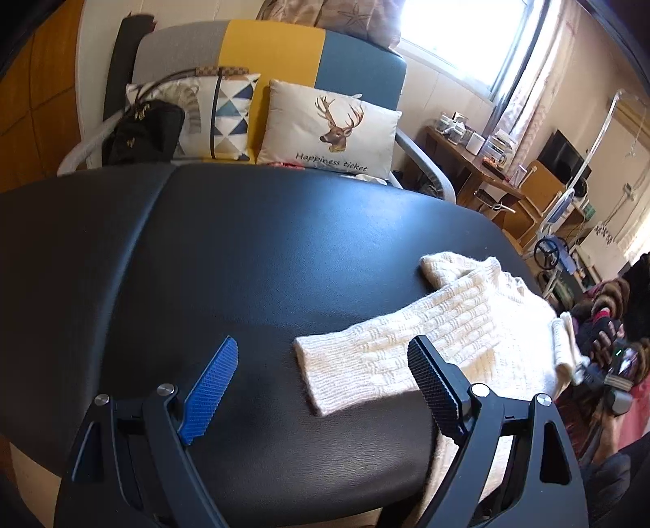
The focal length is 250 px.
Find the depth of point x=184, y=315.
23 cm
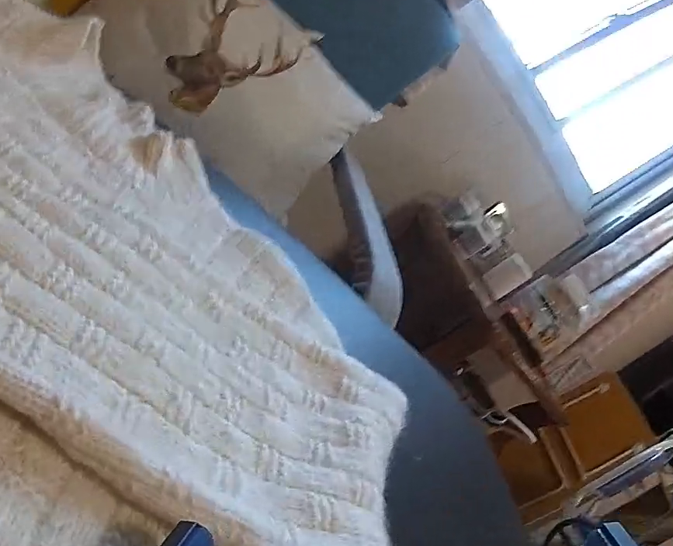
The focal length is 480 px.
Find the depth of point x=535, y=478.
164 cm
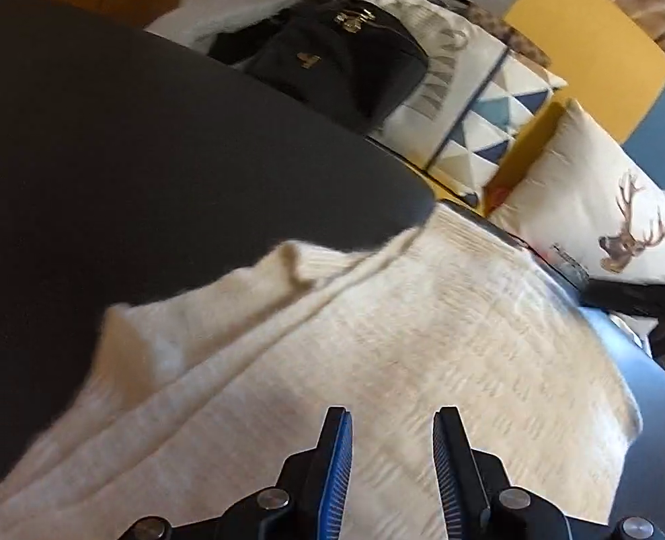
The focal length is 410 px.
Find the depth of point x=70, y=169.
23 cm
